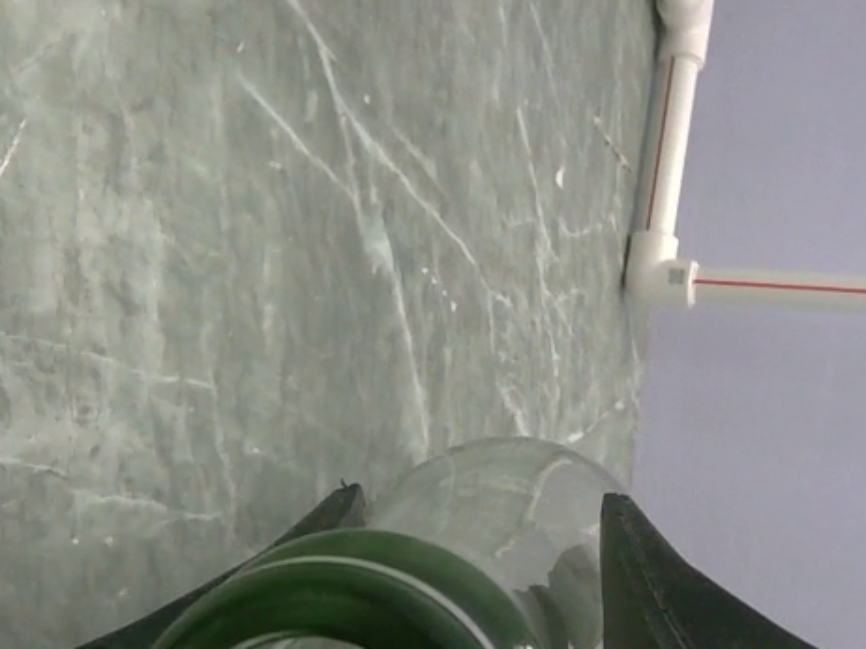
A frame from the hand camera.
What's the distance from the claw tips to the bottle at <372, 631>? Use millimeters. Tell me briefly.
roughly 63 millimetres
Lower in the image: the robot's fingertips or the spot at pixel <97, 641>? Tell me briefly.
The spot at pixel <97, 641> is lower in the image.
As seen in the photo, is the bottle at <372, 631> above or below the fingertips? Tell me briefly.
The bottle at <372, 631> appears below the fingertips in the photo.
